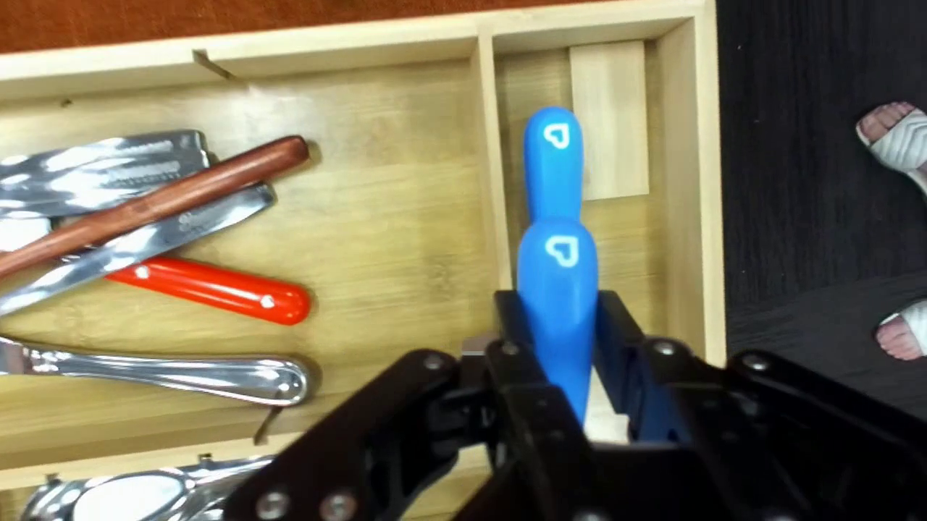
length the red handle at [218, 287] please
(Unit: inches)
3.0 inches
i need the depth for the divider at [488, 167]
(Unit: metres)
0.205 metres
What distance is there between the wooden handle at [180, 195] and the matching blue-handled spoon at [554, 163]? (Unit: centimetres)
15.0 centimetres
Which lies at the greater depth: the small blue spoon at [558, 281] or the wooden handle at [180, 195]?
The wooden handle
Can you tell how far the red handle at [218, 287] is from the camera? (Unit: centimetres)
23.0 centimetres
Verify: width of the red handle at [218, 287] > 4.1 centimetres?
Nope
